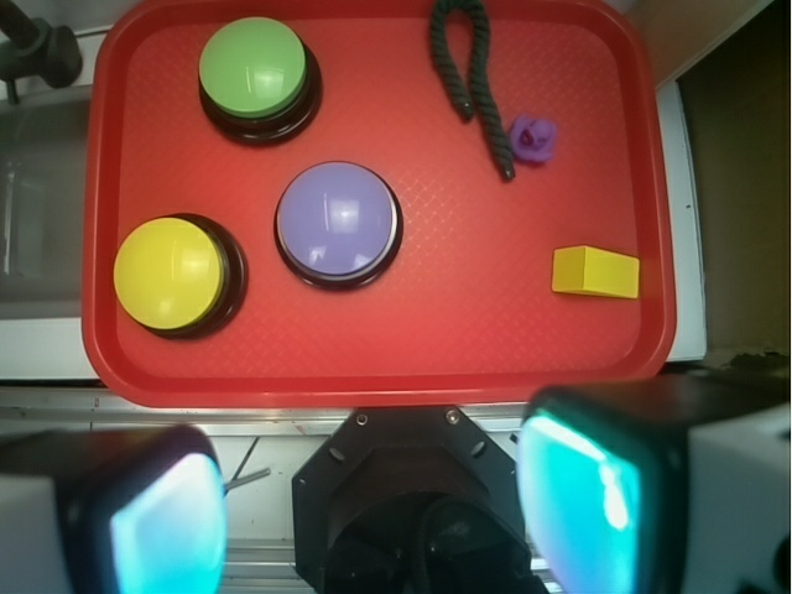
object width the purple button at (337, 220) ... 7.7cm
direct distance the red tray at (433, 334)–the yellow button at (171, 271) ... 17.7cm
the yellow wedge grip opening ... 3.2cm
